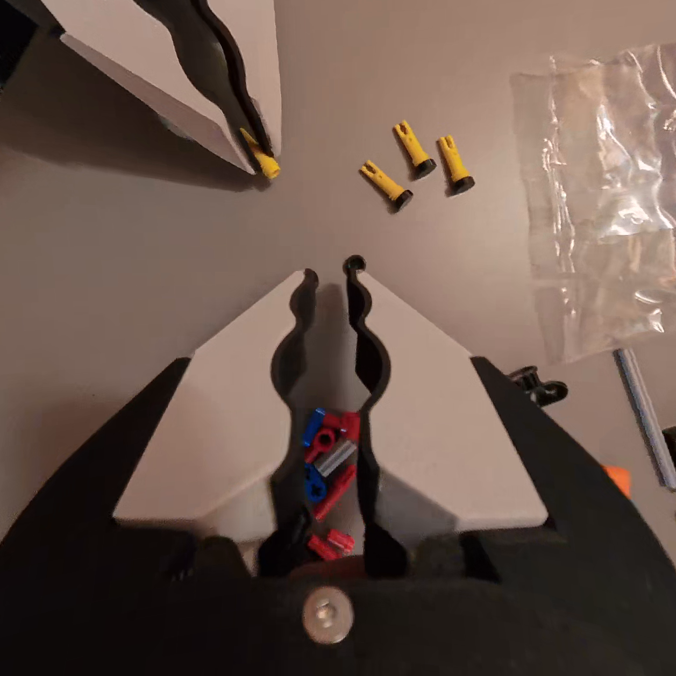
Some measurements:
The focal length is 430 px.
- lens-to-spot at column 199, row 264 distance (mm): 164
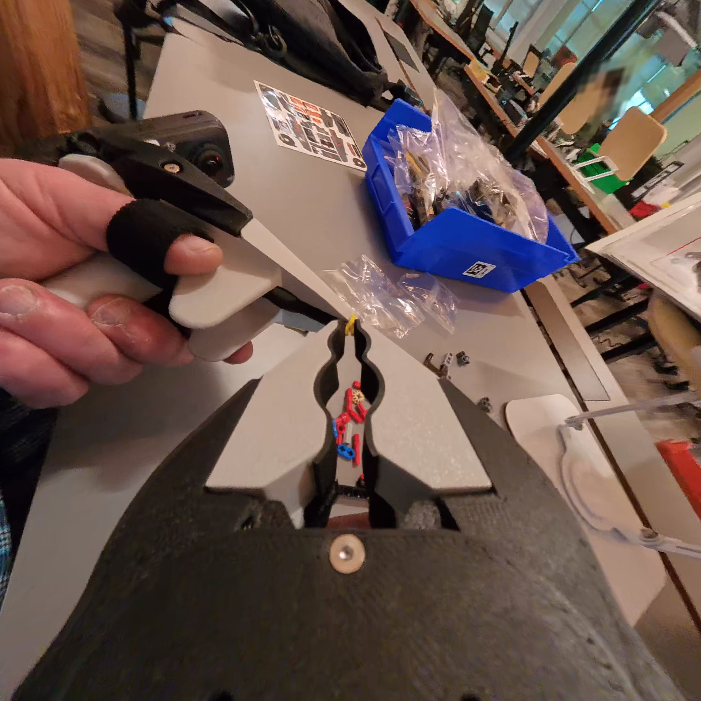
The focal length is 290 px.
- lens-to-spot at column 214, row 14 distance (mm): 477
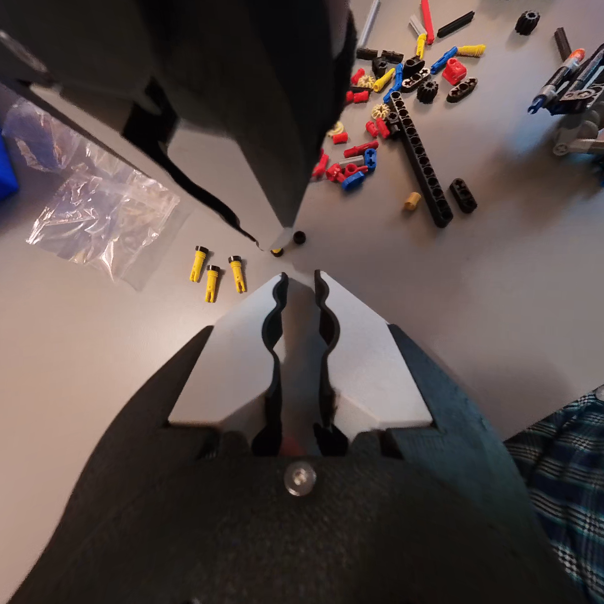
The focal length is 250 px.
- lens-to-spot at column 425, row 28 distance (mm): 193
